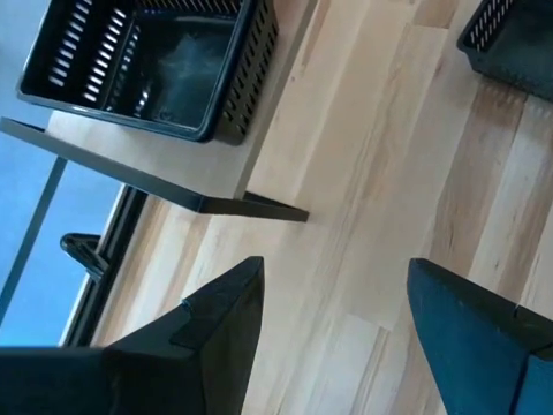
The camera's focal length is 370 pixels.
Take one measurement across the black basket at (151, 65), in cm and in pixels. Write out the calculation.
Physical span ≈ 15.9 cm
Opposite edges: (24, 72), (266, 72)
Span in the image = 266 - 24 = 242 px
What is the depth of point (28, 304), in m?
1.604
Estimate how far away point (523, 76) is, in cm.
30.7
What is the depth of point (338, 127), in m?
0.391
